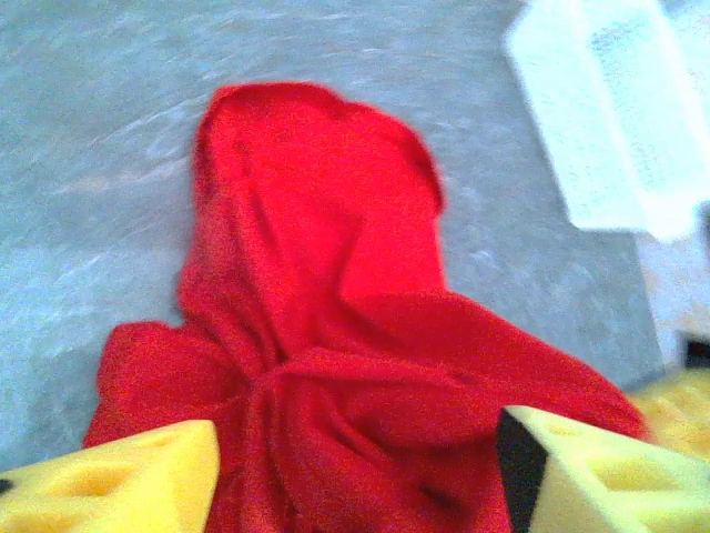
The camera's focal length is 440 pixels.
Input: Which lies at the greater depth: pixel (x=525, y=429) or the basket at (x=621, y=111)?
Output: basket at (x=621, y=111)
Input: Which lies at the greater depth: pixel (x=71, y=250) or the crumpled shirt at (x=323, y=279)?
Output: crumpled shirt at (x=323, y=279)
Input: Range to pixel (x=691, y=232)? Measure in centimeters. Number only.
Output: 65.7
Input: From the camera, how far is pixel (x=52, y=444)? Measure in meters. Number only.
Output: 0.249
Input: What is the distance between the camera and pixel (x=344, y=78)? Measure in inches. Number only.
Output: 16.6
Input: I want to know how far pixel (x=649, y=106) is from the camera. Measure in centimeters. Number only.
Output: 63.9
